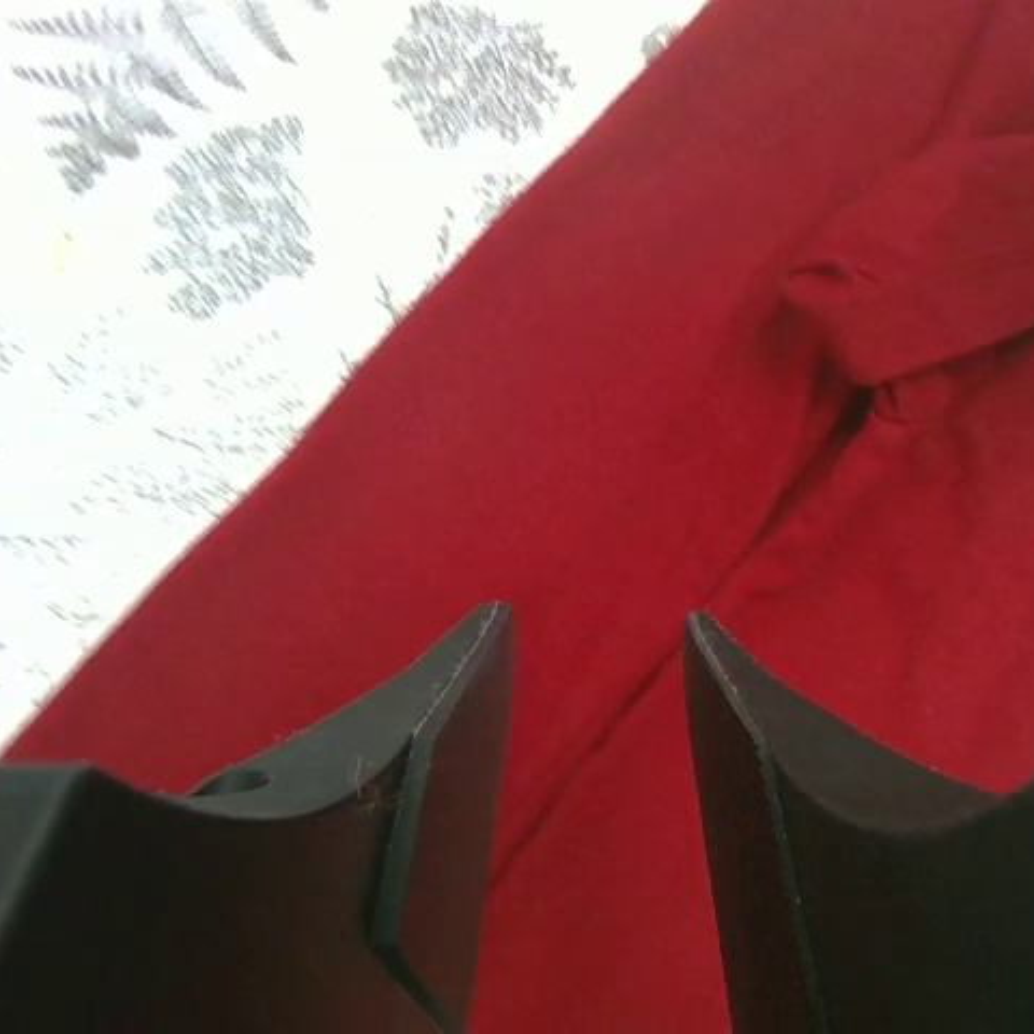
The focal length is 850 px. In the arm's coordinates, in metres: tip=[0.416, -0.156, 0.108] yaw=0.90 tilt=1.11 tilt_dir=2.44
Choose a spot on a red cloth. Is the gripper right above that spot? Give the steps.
Red cloth: pixel (886, 350)
Spot straight below the gripper: (575, 661)
Error right in the image ≈ 0.082 m
Error up in the image ≈ 0.080 m
Image right, in the arm's axes = (cos(yaw), sin(yaw)) = (cos(0.90), sin(0.90)) = (0.622, 0.783)
Image up, in the arm's axes = (-sin(yaw), cos(yaw)) = (-0.783, 0.622)
Move = error right × image right + error up × image up = 0.082 × (0.622, 0.783) + 0.080 × (-0.783, 0.622) = (-0.012, 0.114) m
Goal = tip + move = (0.416, -0.156) + (-0.012, 0.114) = (0.404, -0.042) m
Distance to move = √((-0.012)² + 0.114²) = 0.115 m
Lined up (within 0.02 m)? 0.115 ≥ 0.02, so no
